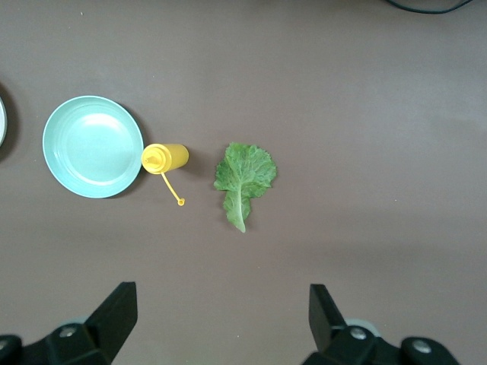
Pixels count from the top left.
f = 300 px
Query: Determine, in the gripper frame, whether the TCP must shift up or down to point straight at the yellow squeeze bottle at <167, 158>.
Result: up
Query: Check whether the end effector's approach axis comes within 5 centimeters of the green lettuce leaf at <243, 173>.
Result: yes
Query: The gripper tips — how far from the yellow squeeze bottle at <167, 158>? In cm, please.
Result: 32 centimeters
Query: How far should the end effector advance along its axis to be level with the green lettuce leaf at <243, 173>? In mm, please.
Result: 421 millimeters
